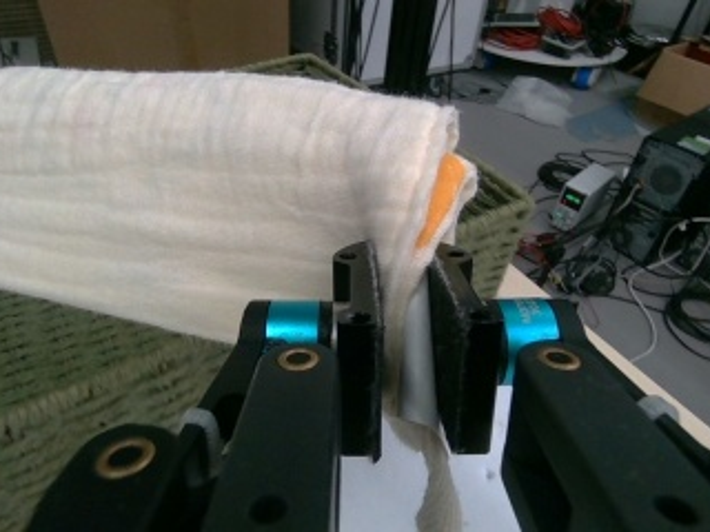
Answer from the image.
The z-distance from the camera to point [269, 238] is 14.4 cm.
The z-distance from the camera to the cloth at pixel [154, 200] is 15.8 cm.
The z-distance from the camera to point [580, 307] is 132.1 cm.
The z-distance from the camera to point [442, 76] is 242.0 cm.
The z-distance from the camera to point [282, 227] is 14.0 cm.
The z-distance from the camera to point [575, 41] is 238.7 cm.
